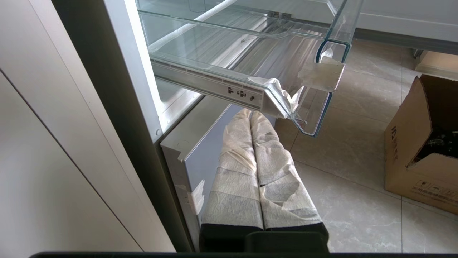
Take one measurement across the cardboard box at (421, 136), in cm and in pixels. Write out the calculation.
Physical size ≈ 66.9 cm
Edges: (421, 75), (421, 201)
Size in the image = 201 - 75 = 126 px
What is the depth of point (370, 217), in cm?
113.1
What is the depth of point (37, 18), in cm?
19.9
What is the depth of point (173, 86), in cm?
39.5
